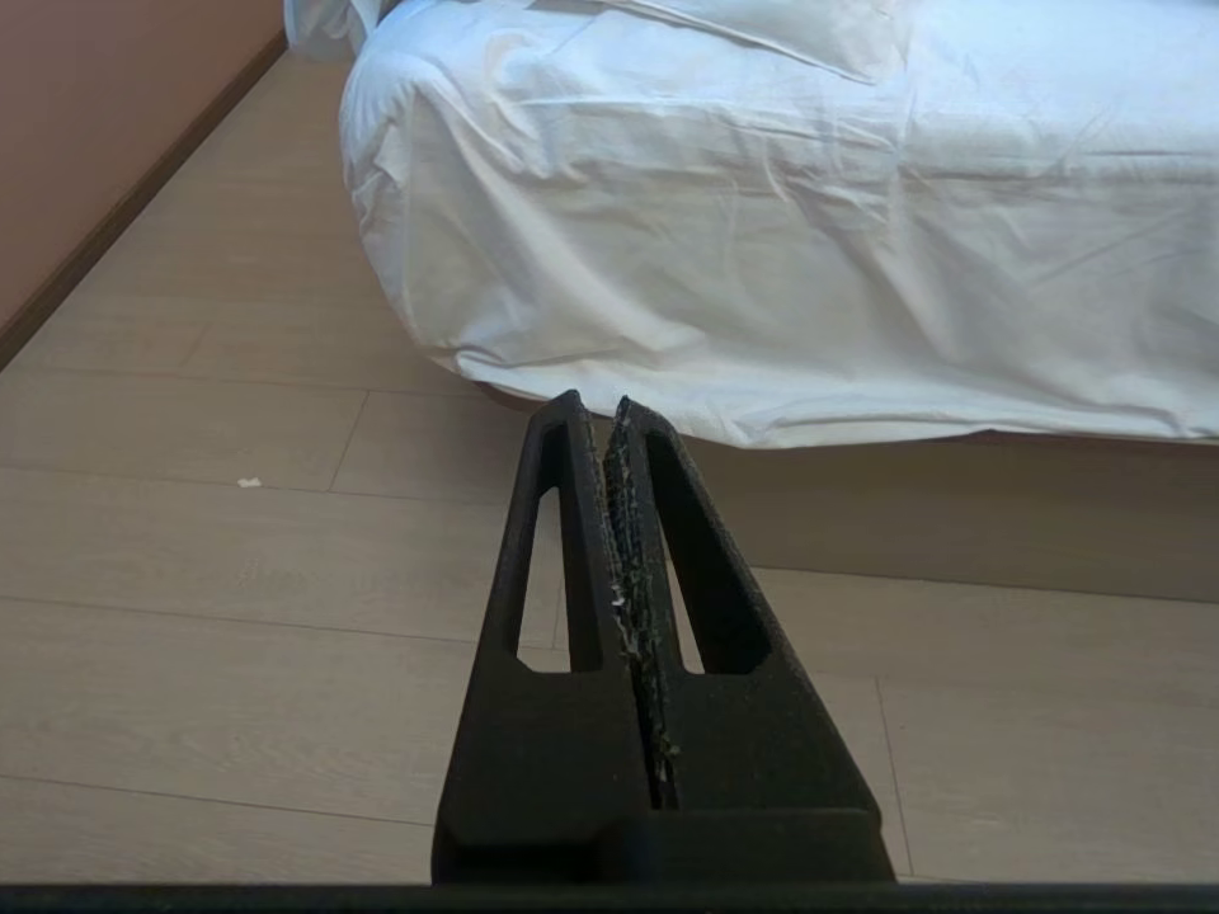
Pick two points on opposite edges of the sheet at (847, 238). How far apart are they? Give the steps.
Actual size: about 26.5 cm
Opposite edges: (847, 80), (847, 442)
Apparent size = 442 - 80 = 362 px
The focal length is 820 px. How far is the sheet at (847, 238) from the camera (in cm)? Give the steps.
Depth = focal length * actual size / apparent size = 820 * 26.5 / 362 = 60.0 cm
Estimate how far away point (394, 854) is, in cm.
72.7
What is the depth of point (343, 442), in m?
1.084
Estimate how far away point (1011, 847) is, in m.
0.737
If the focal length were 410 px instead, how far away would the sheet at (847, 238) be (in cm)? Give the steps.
Depth = focal length * actual size / apparent size = 410 * 26.5 / 362 = 30.0 cm
